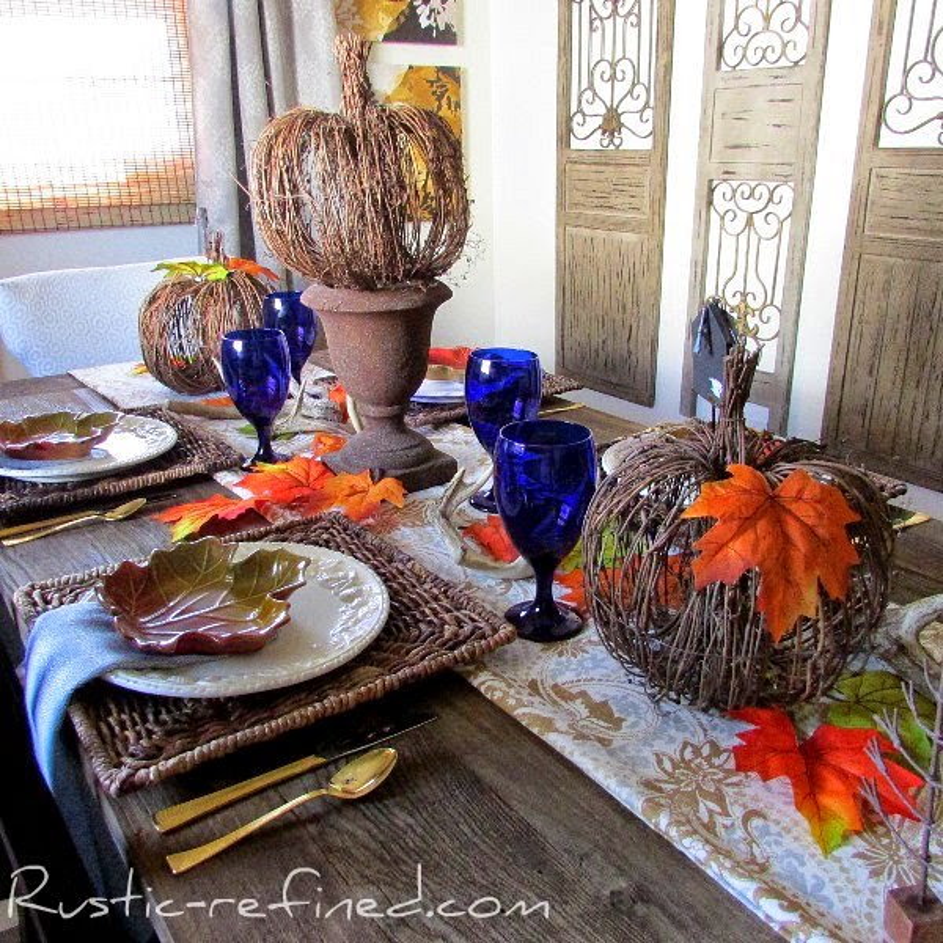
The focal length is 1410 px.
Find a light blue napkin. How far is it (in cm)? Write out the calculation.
Location: (49, 697)
Endpoints: (68, 605), (131, 935)
Span in the image = sqrt((131 - 68)^2 + (935 - 605)^2) = 336 px
Real span: about 27.8 cm
Depth = focal length * real span / span in the image = 1410 * 27.8 / 336 = 116.7 cm
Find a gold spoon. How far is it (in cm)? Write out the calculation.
Location: (337, 788)
Endpoints: (170, 868), (395, 756)
Span in the image = sqrt((395 - 170)^2 + (868 - 756)^2) = 251 px
Real span: about 19.2 cm
Depth = focal length * real span / span in the image = 1410 * 19.2 / 251 = 107.9 cm
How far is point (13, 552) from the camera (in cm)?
150.4
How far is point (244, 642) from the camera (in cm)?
117.0
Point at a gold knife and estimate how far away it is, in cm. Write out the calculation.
Location: (264, 781)
Endpoints: (154, 825), (434, 715)
Span in the image = sqrt((434 - 154)^2 + (825 - 715)^2) = 301 px
Real span: about 22.5 cm
Depth = focal length * real span / span in the image = 1410 * 22.5 / 301 = 105.4 cm
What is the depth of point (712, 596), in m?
1.065
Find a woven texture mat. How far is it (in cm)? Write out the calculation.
Location: (245, 722)
Endpoints: (76, 726), (481, 604)
Span in the image = sqrt((481 - 76)^2 + (726 - 604)^2) = 423 px
Real span: about 34.7 cm
Depth = focal length * real span / span in the image = 1410 * 34.7 / 423 = 115.7 cm
